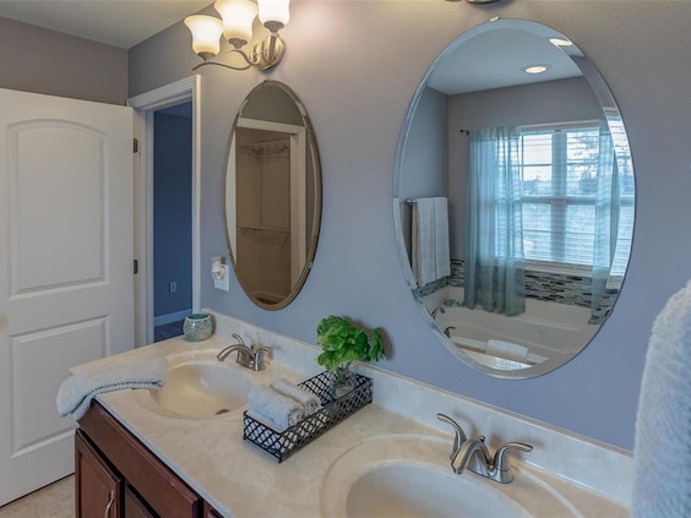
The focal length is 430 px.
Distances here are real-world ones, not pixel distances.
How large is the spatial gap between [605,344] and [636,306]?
10cm

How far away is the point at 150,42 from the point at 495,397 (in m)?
2.38

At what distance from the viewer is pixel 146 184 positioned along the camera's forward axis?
2534mm

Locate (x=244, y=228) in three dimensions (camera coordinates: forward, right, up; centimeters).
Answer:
(180, -42, 13)

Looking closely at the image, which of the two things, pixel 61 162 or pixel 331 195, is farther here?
pixel 61 162

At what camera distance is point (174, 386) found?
161 cm

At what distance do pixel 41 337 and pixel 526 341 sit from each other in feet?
7.41

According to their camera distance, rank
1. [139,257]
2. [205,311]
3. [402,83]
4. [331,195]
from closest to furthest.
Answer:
[402,83] < [331,195] < [205,311] < [139,257]

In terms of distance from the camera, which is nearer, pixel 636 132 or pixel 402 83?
pixel 636 132

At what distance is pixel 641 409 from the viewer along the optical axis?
42 cm

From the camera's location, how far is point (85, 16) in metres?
2.05

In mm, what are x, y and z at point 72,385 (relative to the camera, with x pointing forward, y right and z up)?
(1405, -873, -405)

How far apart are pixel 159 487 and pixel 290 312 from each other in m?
0.69

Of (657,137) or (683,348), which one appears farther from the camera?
(657,137)

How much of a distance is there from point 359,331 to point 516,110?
2.37ft

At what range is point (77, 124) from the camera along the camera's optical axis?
2.22 meters

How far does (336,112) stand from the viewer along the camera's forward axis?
1.39 m

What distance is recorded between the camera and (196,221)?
6.65 feet

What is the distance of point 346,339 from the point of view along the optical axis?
1.24 m

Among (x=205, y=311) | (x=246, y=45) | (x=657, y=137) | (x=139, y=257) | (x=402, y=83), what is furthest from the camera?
(x=139, y=257)

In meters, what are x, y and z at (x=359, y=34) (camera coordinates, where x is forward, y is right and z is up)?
(1.31, 0.04, 0.69)

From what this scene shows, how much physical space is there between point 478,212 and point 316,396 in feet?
2.20

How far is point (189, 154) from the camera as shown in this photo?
4.74 metres
